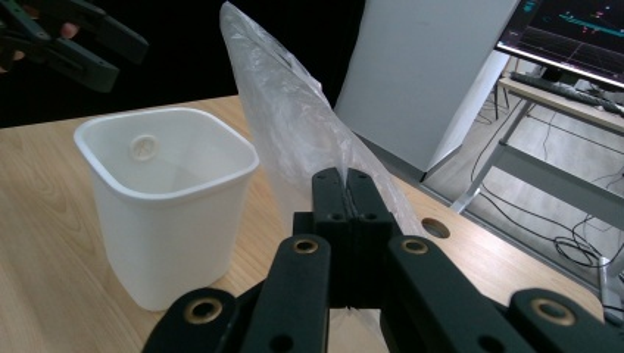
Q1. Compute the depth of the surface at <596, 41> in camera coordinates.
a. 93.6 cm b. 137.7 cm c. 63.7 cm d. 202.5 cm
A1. b. 137.7 cm

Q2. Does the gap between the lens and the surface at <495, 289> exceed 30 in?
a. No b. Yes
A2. a. No

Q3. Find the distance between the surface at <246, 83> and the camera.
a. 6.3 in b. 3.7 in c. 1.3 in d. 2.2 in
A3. a. 6.3 in

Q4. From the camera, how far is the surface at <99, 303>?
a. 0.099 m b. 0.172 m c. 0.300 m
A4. c. 0.300 m

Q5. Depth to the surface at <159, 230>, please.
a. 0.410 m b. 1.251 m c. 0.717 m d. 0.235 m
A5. d. 0.235 m

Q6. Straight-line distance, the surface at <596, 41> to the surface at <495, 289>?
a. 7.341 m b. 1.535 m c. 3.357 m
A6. b. 1.535 m

